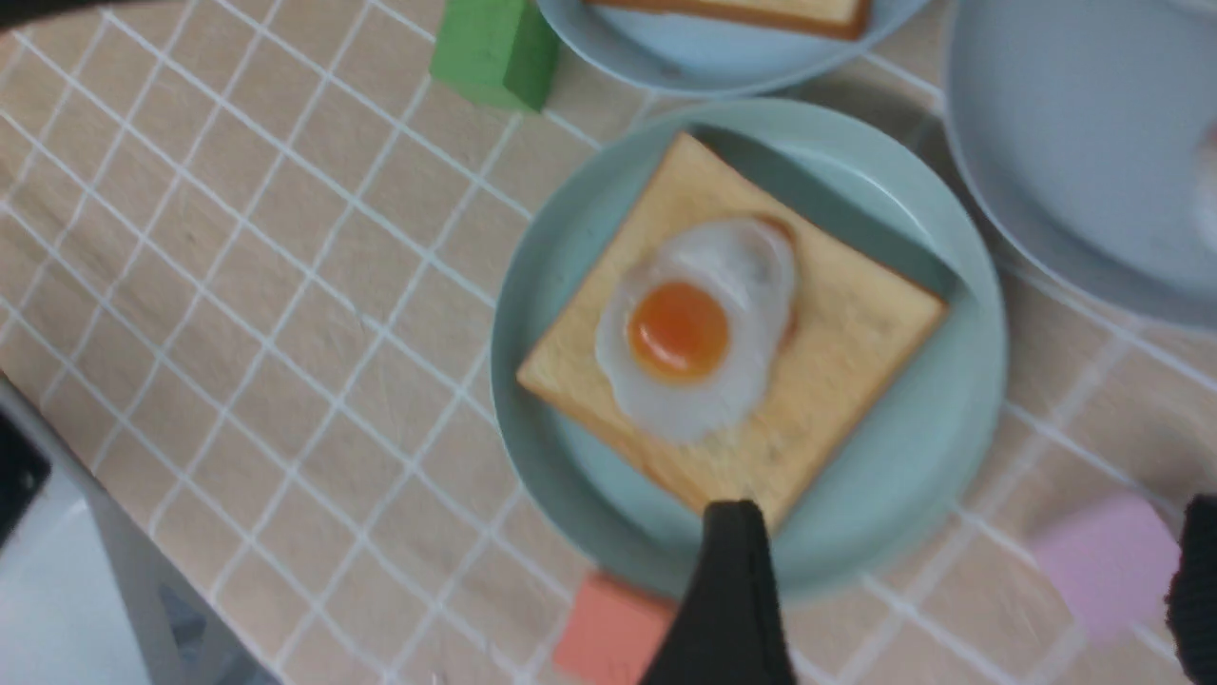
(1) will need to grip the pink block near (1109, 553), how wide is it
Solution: 3.5 cm
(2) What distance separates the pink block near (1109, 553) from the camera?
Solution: 25.4 cm
